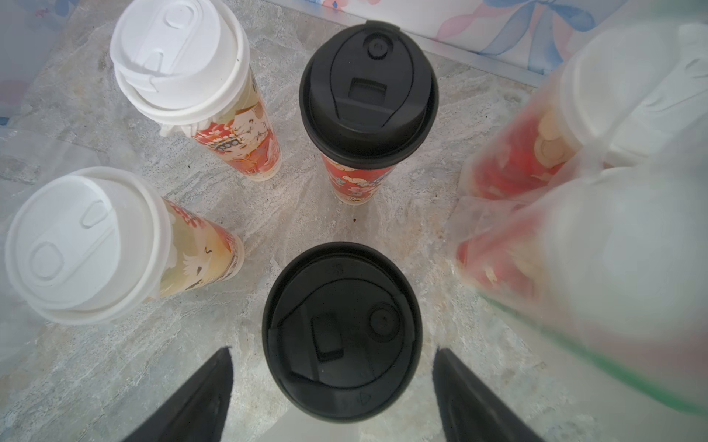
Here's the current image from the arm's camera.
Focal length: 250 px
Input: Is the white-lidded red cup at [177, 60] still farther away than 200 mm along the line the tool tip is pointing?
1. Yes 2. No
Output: 2
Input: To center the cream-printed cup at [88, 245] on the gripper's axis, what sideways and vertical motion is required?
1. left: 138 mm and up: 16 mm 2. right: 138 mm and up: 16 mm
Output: 1
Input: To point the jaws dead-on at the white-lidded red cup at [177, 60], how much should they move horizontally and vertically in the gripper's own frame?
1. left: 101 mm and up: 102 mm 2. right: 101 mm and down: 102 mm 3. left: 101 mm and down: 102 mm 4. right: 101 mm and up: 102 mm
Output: 1
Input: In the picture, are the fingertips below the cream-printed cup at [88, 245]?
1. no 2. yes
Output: 2
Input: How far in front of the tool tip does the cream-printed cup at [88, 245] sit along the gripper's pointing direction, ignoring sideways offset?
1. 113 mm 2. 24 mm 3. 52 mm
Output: 3
